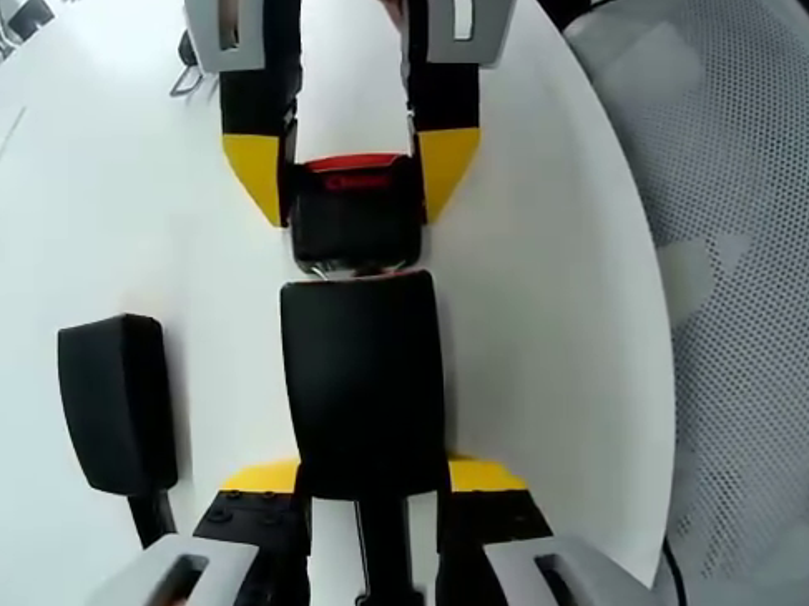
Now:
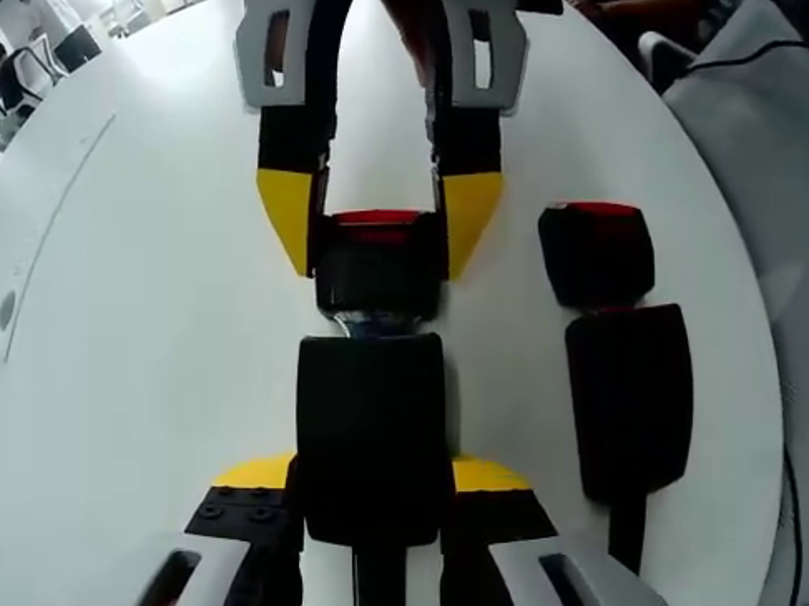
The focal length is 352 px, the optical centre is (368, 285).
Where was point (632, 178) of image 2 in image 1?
hidden
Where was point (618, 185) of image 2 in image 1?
hidden
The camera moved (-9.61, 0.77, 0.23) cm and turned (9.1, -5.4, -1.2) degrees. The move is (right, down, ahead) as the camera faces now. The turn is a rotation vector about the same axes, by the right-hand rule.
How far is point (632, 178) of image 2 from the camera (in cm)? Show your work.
Same point in image 1: hidden, so can't triangulate
Depth by eye ≈ 16.5 cm
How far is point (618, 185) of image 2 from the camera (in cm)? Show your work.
Same point in image 1: hidden, so can't triangulate
Depth by eye ≈ 16.4 cm
